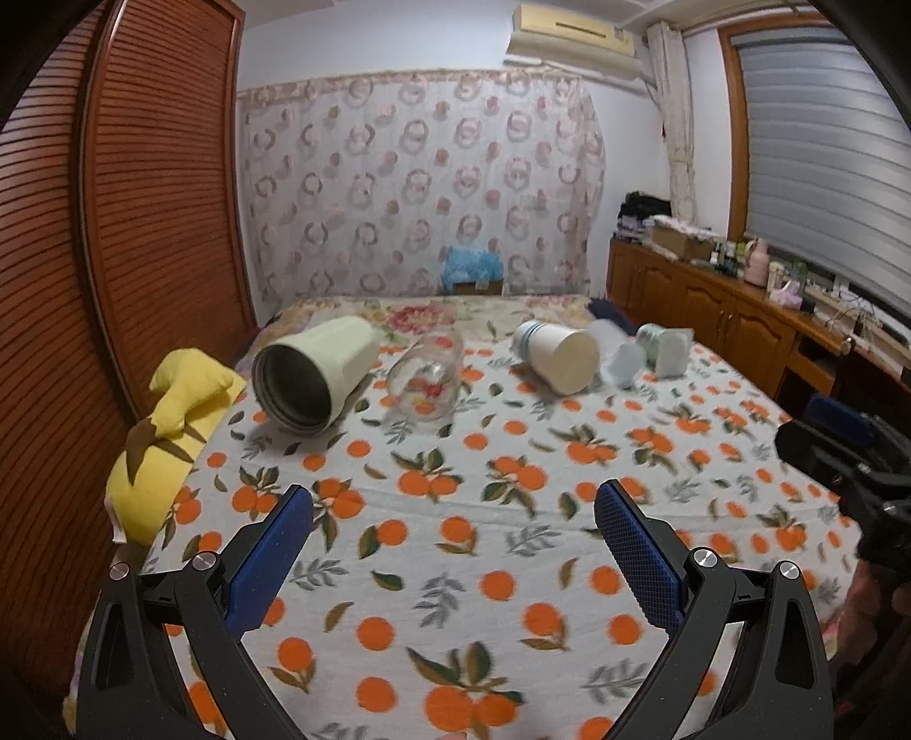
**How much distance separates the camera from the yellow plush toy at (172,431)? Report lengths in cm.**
40.2 centimeters.

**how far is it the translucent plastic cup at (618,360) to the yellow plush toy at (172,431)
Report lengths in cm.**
About 62.4 centimeters apart.

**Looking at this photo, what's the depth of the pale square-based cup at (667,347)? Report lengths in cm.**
38.2 centimeters or so.

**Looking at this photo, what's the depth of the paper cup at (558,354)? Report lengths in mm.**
That's 335 millimeters.

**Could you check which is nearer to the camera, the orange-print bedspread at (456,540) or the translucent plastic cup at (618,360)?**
Closer: the orange-print bedspread

